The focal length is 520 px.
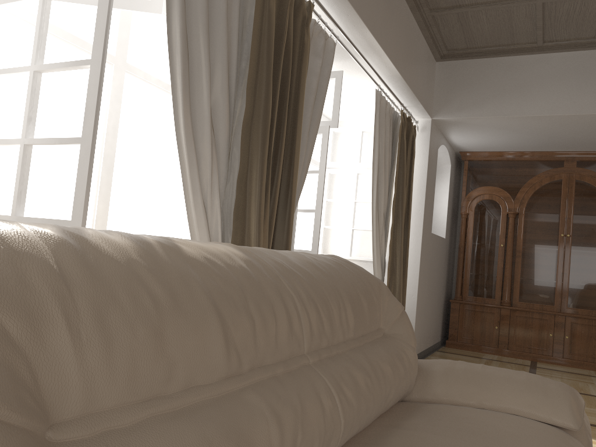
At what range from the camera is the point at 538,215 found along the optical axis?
573cm

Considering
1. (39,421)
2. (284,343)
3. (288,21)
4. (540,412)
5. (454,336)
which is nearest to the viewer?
(39,421)

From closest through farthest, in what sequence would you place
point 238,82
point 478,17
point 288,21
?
1. point 238,82
2. point 288,21
3. point 478,17

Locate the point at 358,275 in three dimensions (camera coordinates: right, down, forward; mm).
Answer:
(201, 170, 1708)

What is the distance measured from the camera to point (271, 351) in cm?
99

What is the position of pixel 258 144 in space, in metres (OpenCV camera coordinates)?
(-0.17, -0.33, 2.18)

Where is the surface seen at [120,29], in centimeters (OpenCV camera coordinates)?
(-93, -101, 269)

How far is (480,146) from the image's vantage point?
5811mm

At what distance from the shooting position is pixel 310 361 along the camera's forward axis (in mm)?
1123

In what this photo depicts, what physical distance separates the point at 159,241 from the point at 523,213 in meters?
5.60

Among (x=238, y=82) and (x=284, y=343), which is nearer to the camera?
(x=284, y=343)

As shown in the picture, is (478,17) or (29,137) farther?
(478,17)

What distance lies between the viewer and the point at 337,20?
307 cm

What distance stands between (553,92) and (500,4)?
1.07 meters

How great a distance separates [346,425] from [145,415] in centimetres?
56

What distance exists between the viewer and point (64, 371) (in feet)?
1.92

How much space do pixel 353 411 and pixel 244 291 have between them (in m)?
0.39

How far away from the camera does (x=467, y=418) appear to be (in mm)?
1437

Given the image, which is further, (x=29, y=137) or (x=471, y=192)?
(x=471, y=192)

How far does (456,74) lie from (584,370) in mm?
3278

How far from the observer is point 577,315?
5418 millimetres

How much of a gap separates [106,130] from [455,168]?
4.62 m

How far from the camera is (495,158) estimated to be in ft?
19.5
